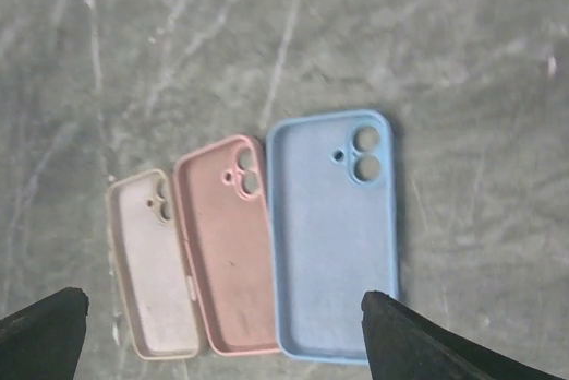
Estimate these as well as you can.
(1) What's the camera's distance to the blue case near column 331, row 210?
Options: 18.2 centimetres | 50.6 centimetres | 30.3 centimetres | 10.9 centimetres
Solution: 30.3 centimetres
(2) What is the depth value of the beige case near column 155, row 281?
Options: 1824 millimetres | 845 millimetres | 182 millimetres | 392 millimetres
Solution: 392 millimetres
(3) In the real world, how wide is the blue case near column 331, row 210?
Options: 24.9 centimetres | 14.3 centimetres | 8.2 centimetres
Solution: 8.2 centimetres
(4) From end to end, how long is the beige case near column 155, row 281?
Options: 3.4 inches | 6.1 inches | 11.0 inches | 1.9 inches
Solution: 6.1 inches
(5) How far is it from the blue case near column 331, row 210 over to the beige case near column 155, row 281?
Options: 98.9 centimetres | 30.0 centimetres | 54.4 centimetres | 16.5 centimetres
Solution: 16.5 centimetres
